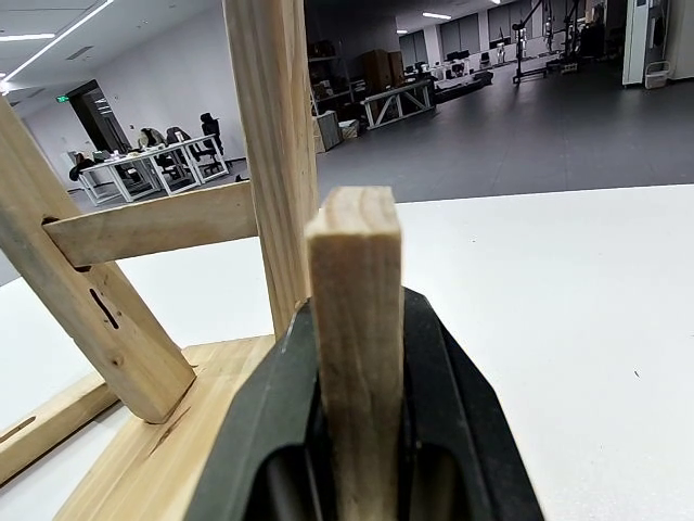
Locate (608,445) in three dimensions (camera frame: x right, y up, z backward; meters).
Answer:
(0.116, -0.078, -0.152)

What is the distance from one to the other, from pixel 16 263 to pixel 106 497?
4.96 inches

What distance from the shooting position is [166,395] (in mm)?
202

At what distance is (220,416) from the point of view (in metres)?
0.190

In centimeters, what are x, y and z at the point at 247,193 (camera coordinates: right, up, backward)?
(-4.9, 3.7, -14.7)

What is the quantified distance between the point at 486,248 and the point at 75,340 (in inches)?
12.75

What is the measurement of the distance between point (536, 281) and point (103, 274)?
0.297 meters

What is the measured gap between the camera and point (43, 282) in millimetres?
168

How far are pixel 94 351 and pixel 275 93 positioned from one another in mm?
171

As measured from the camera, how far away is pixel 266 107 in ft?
0.368

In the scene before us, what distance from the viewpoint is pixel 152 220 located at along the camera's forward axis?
0.159m

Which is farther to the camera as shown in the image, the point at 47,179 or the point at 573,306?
the point at 573,306

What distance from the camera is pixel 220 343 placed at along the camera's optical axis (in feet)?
0.832

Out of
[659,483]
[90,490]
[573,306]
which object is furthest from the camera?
[573,306]

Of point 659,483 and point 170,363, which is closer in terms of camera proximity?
point 659,483

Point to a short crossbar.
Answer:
[351, 304]

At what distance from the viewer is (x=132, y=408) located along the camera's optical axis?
19.5 cm

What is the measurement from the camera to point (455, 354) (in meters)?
0.067
